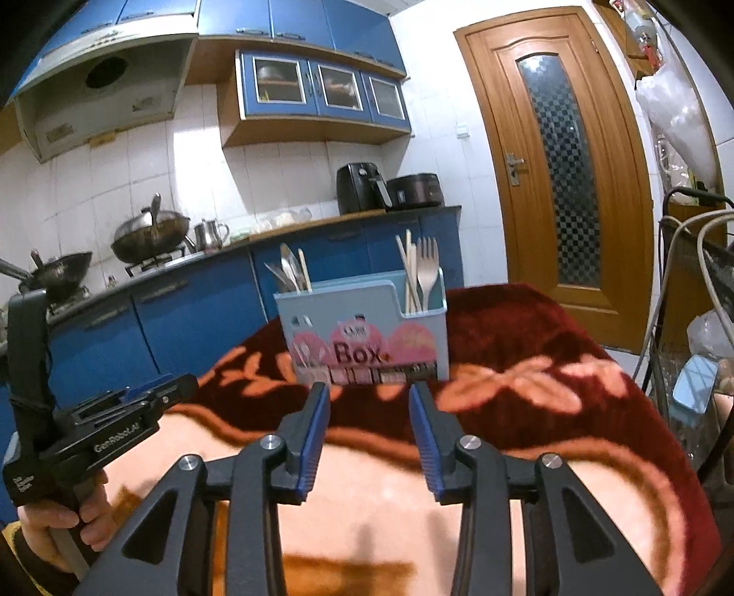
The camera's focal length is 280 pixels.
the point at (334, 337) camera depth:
0.30 meters
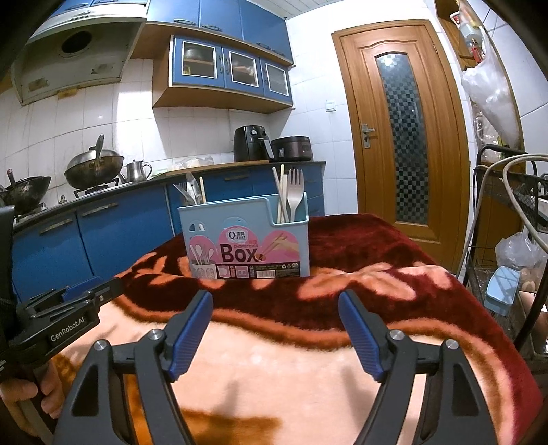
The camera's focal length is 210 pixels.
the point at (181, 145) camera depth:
1.21 meters
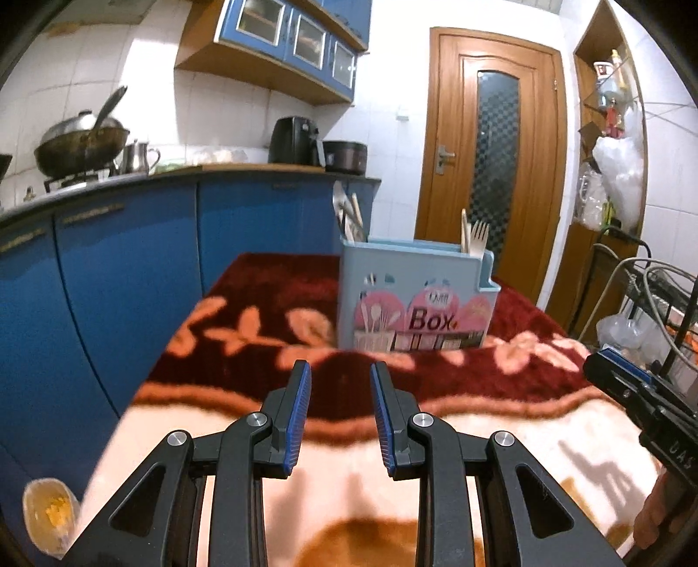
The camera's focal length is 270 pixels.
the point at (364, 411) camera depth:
0.20 meters
